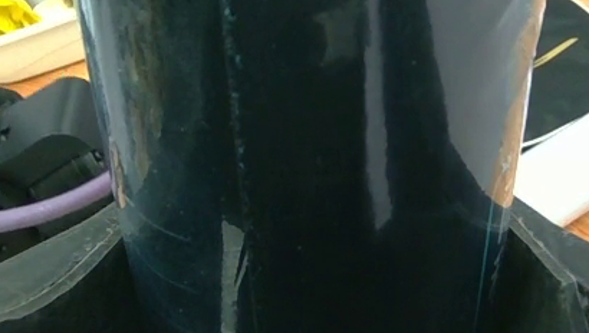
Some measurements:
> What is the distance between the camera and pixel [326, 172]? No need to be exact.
7 cm.
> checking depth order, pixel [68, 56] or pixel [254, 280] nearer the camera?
Pixel [254, 280].
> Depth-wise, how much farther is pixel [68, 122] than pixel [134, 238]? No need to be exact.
17 cm.
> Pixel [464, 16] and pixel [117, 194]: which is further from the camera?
Pixel [117, 194].
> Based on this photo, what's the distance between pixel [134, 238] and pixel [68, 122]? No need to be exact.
18 cm.
